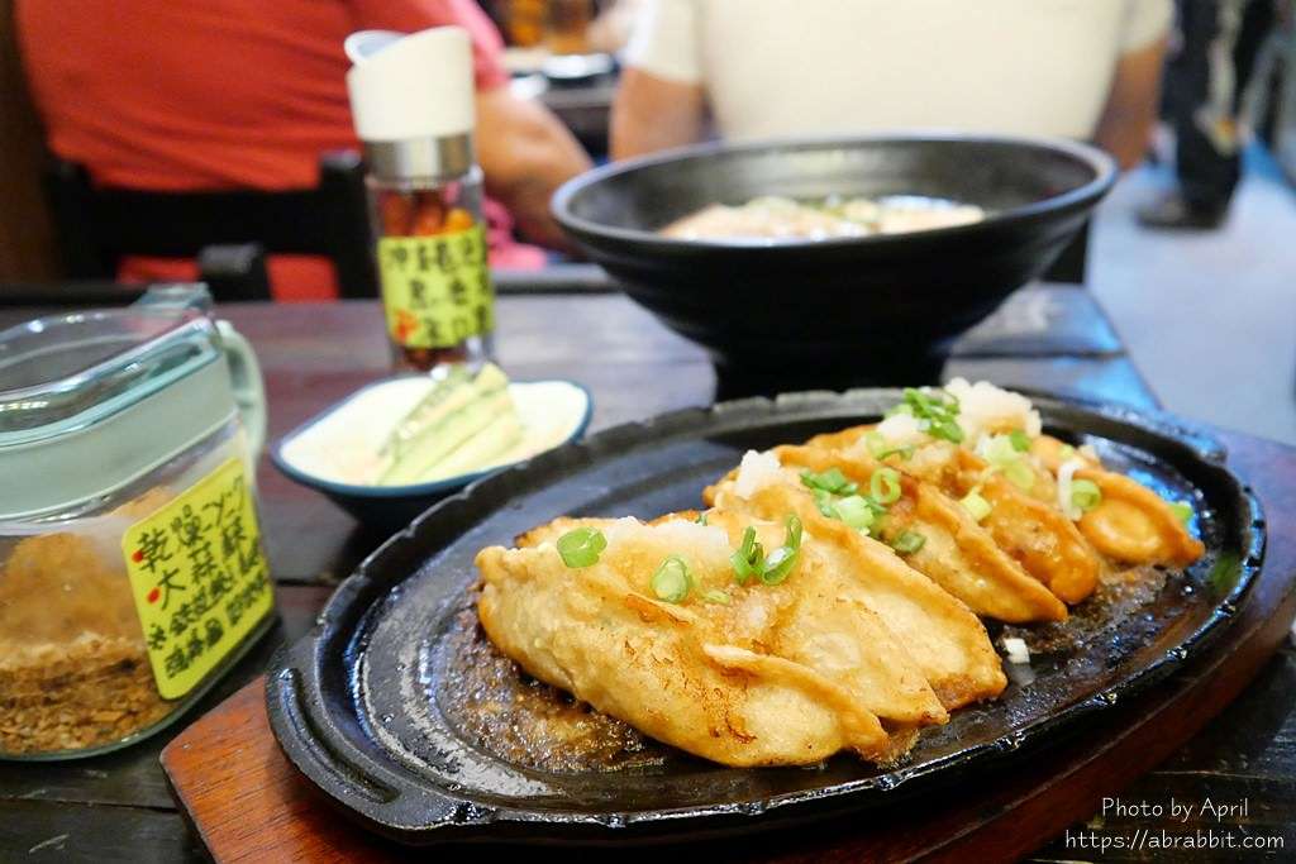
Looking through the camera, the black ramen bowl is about twenty inches away.
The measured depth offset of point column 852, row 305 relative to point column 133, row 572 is four inches.
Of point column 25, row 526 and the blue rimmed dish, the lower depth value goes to point column 25, row 526.
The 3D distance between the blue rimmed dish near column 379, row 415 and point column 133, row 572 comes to six inches.
